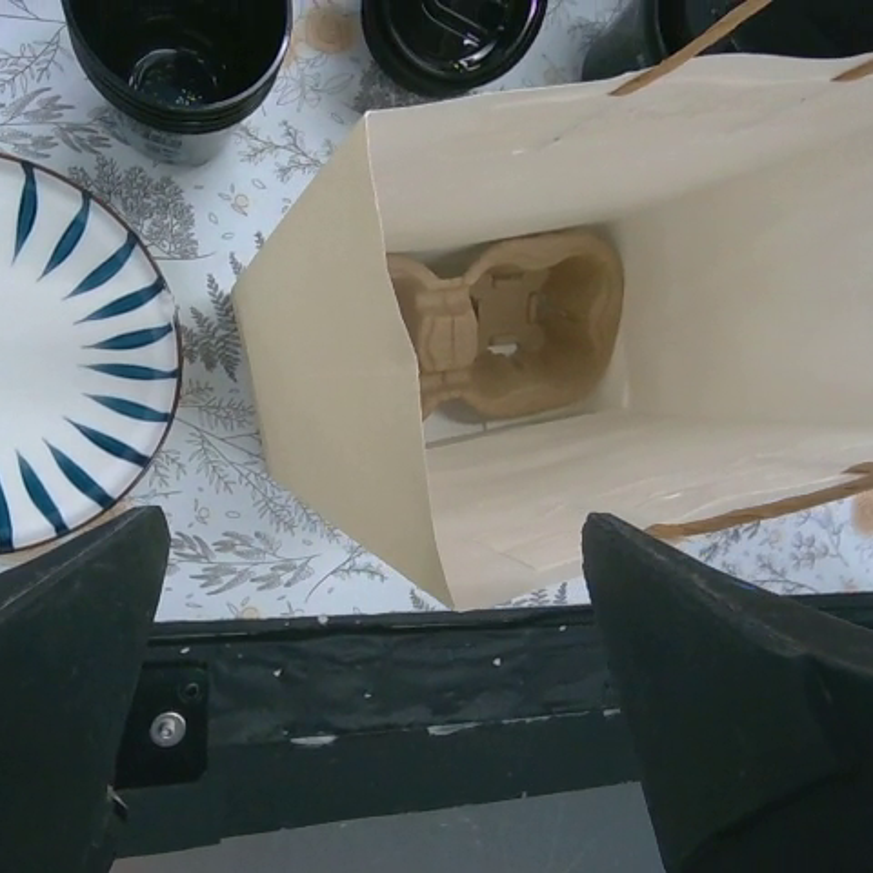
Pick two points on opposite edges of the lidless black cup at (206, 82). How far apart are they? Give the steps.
Physical size ~ 7.2 cm
Edge pixels: (91, 82), (273, 82)
Size in the image = 273 - 91 = 182 px
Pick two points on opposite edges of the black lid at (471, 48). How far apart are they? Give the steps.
Physical size ~ 8.2 cm
Edge pixels: (370, 48), (528, 48)
Size in the image = 528 - 370 = 158 px
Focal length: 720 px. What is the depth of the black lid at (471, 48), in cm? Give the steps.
Depth = focal length * physical size / size in the image = 720 * 8.2 / 158 = 37.4 cm
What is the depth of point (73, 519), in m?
0.380
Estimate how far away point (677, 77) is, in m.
0.177
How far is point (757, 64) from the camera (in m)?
0.185
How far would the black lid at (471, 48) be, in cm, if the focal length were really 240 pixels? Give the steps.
Depth = focal length * physical size / size in the image = 240 * 8.2 / 158 = 12.5 cm
